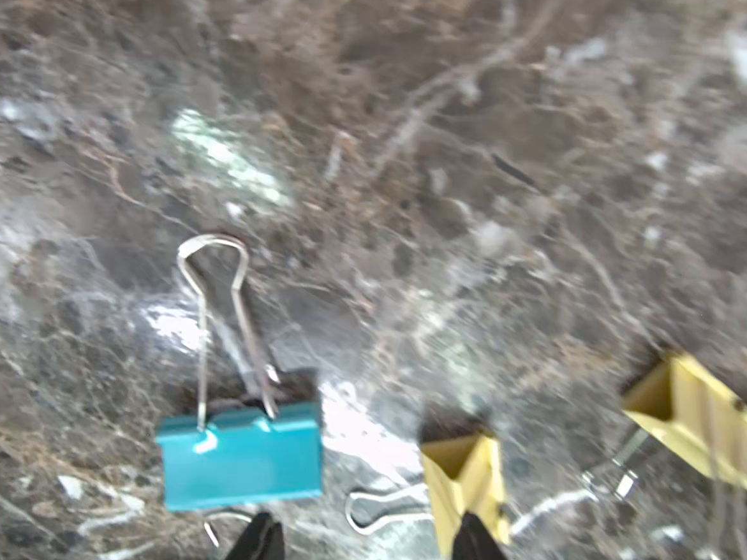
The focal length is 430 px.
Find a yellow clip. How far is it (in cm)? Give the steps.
Location: (671, 404)
Endpoints: (683, 459), (736, 395)
Span in the image = √((736 - 683)² + (459 - 395)²) = 83 px
Actual span ≈ 2.9 cm
Distance from the camera = focal length × actual span / span in the image = 430 × 2.9 / 83 = 15.0 cm
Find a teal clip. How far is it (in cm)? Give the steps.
Location: (237, 457)
Endpoints: (217, 234), (247, 503)
Span in the image = √((247 - 217)² + (503 - 234)²) = 271 px
Actual span ≈ 8.1 cm
Distance from the camera = focal length × actual span / span in the image = 430 × 8.1 / 271 = 12.9 cm
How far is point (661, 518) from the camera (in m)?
0.179
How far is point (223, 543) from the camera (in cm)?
17.0
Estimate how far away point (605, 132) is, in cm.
12.2
